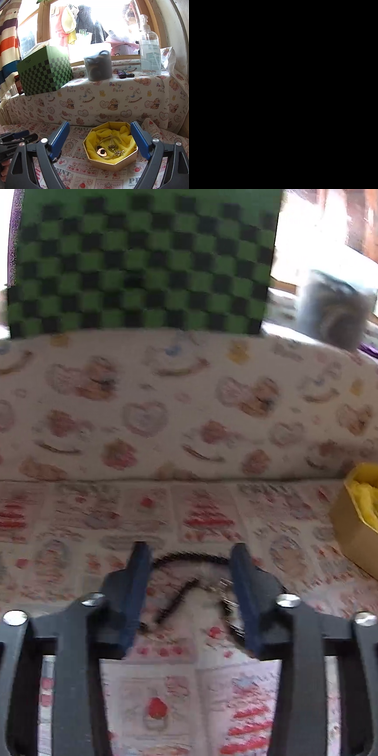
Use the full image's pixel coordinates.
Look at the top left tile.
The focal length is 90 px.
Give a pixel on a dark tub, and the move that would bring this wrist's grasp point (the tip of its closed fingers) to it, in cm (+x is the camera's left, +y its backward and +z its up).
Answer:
(98, 67), offset (0.0, -10.7, 11.6)

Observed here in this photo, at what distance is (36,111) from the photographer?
1.067ft

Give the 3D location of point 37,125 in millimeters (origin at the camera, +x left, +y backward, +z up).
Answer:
(263, -326, -136)

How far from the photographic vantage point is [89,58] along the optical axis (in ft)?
0.750

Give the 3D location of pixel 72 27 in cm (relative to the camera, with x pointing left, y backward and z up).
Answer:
(17.0, -50.8, 49.3)

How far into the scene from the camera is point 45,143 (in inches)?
2.50

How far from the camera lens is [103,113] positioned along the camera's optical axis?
262mm

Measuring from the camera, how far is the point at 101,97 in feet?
0.801

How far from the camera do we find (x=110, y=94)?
0.234 m

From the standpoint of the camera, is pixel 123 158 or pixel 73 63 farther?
pixel 73 63

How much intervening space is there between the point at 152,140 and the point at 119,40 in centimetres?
40.6

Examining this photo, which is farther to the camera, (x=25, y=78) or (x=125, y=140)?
(x=25, y=78)

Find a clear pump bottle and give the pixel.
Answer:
(149, 49)

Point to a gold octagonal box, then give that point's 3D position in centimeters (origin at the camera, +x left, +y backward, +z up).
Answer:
(112, 161), at (-3.0, -12.3, -11.9)

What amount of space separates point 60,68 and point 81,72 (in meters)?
0.102

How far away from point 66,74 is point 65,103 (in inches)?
4.03

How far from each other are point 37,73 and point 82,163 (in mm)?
267

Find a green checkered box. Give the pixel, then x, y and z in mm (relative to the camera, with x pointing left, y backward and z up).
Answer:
(45,74), at (136, -218, 57)

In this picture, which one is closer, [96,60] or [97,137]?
[97,137]

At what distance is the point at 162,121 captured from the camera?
0.209 metres

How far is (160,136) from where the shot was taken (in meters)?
0.154
